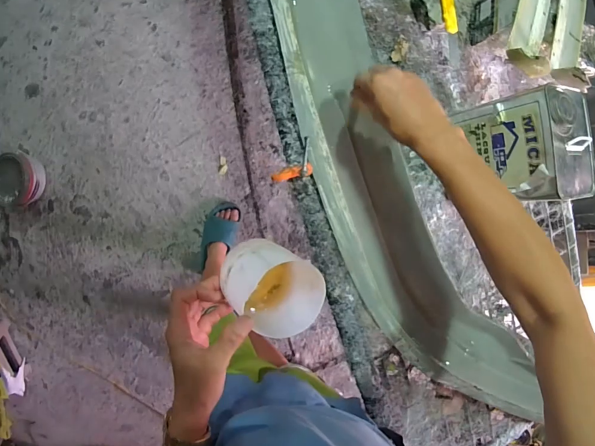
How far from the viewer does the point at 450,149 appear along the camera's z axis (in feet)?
1.126

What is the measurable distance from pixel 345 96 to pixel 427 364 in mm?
448

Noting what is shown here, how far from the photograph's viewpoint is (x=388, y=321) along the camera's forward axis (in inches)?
22.40

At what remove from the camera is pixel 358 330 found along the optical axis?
580 mm

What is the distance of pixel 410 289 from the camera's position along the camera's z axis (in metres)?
0.557

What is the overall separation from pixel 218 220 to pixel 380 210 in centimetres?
83.5

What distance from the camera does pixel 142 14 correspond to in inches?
45.57

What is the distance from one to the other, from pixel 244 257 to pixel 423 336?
0.363 m

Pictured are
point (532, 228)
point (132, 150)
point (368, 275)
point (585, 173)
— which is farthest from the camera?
point (132, 150)

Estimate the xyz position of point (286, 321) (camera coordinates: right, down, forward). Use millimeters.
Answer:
(-13, 101, 367)

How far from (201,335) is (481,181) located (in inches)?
12.95

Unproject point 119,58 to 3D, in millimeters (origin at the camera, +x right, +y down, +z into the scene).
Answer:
(-691, -588, 1163)

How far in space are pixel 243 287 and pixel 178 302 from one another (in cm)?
6.9

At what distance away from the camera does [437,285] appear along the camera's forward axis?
54.6cm

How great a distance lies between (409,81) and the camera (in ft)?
1.174

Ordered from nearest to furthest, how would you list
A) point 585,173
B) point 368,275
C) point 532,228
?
1. point 532,228
2. point 585,173
3. point 368,275

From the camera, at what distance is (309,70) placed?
1.689 feet

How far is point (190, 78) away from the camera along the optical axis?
48.04 inches

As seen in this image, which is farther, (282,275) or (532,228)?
(282,275)

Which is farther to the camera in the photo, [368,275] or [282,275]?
[368,275]

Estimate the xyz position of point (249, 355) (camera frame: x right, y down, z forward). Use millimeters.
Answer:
(-108, 280, 740)

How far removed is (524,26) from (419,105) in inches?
11.92

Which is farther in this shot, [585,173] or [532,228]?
[585,173]
